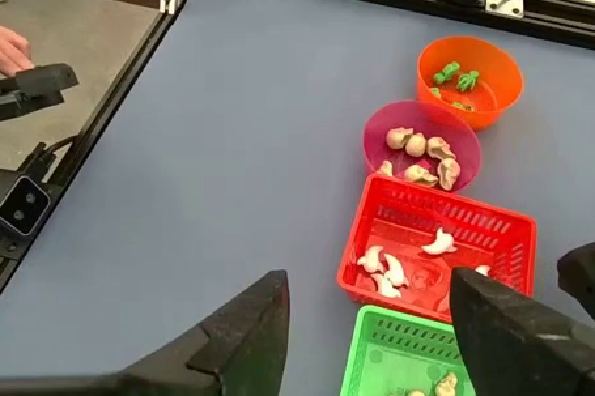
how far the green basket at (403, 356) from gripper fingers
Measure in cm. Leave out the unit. 27.0
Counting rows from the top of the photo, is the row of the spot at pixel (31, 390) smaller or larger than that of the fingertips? larger
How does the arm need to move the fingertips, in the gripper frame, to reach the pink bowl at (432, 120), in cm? right by 9.8 / up by 0.2 / forward by 36.5
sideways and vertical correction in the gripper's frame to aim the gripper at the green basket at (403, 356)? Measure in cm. right by 5.1 / down by 17.4
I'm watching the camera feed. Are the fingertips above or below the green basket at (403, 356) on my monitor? above
